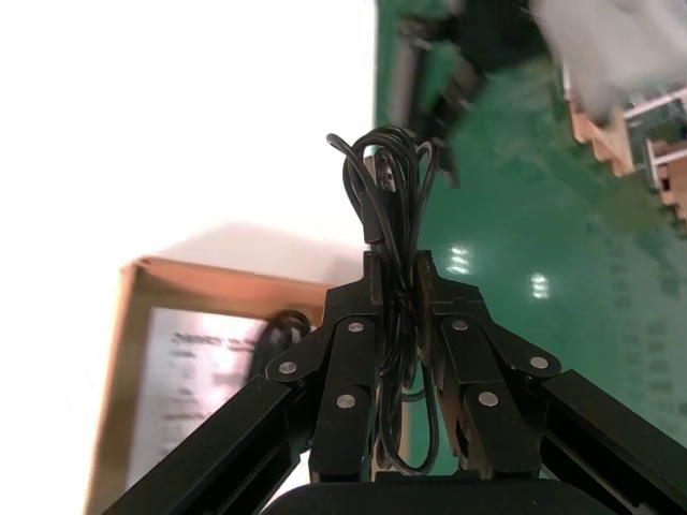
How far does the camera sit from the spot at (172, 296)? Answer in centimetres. Depth: 34.5cm.
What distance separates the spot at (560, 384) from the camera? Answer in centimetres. Estimated at 9.1cm.
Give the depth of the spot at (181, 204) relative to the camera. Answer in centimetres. Its depth is about 36.7cm.
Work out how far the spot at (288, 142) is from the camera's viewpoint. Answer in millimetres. 450mm, roughly.
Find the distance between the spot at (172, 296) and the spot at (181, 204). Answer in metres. ~0.073m
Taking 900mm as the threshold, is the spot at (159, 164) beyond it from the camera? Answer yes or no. No.
